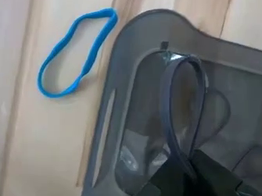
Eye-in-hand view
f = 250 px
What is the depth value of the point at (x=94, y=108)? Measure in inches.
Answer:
Somewhere near 8 in.
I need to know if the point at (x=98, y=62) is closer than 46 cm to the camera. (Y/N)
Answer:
Y.
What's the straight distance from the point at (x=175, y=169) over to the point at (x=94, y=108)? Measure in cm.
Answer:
approx 13 cm
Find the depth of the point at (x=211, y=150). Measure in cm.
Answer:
Estimated at 20 cm.
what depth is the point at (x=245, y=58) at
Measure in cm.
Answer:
19 cm or so.
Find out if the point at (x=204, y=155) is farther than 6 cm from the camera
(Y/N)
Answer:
Y.
